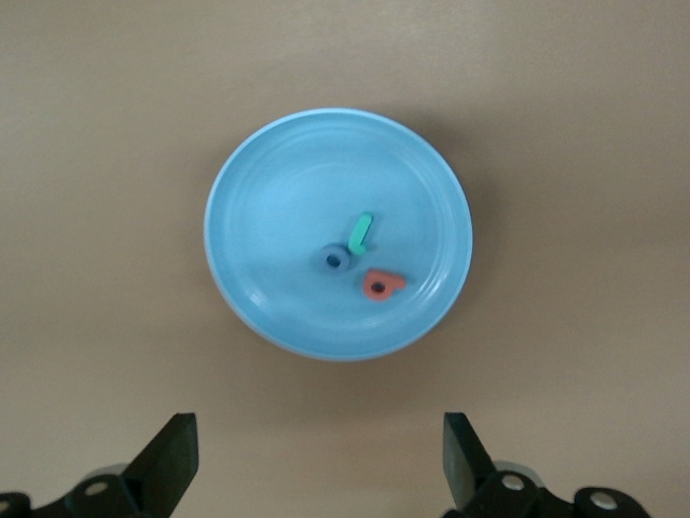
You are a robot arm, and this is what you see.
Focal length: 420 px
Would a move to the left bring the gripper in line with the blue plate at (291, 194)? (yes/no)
yes

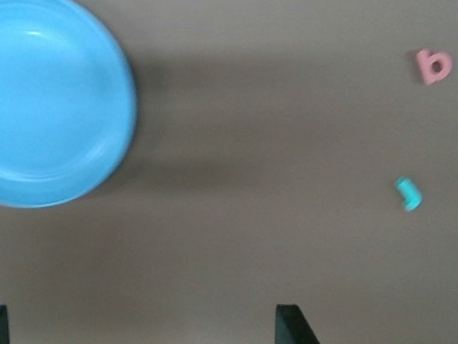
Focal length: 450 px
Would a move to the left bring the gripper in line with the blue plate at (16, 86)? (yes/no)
yes

